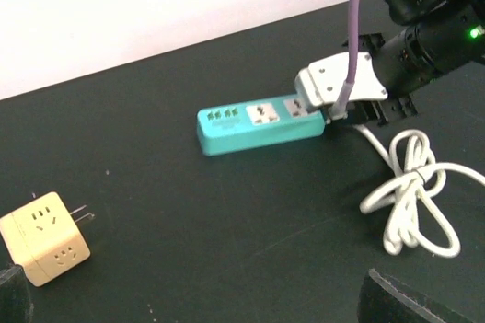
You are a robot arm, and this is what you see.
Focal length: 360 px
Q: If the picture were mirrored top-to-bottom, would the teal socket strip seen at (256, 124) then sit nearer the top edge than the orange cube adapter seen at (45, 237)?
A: No.
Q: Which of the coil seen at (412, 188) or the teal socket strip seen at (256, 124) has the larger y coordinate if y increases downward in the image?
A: The coil.
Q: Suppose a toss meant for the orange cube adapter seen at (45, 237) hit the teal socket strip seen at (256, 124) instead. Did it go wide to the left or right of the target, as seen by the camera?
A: Right.
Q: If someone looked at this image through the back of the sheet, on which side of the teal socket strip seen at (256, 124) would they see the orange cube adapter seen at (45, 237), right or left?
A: Right.
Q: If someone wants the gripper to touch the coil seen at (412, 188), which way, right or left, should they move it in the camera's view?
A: Right.
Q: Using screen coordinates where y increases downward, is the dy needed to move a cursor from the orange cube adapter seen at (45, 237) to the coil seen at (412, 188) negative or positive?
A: Negative.
